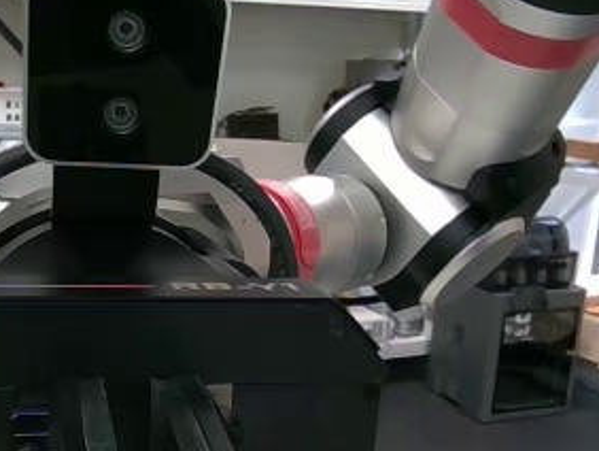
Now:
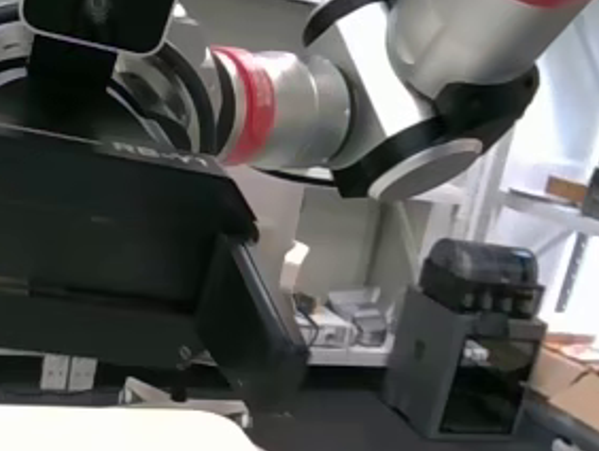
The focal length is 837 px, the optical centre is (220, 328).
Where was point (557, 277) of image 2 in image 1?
[588, 239]
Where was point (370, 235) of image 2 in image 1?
hidden
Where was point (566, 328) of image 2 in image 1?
out of view
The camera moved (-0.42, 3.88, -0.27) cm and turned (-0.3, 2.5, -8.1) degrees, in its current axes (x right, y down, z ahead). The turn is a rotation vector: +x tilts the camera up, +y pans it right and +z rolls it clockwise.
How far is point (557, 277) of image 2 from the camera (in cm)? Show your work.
Match in image 1: (588, 239)
Lens distortion: small
Corrected for the turn = (588, 239) rotated by (0.3, -2.5, 8.1) degrees = (554, 286)
Shift in y = 286 - 277 = 9 px, too small to triangulate
Estimated depth ≈ 353.2 cm
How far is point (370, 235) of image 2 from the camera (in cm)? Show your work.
Match in image 1: hidden, so can't triangulate
Estimated depth ≈ 348.2 cm
